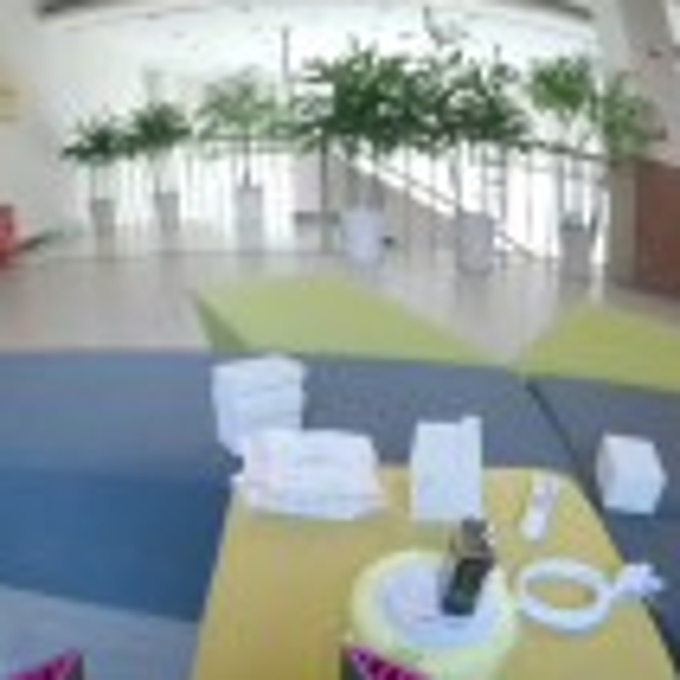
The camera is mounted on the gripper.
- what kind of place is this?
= an indoor lobby or lounge area
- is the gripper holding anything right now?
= no, there's nothing between its fingers.
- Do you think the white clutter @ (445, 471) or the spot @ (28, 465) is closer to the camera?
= white clutter
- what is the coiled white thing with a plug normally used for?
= supplying power to a device
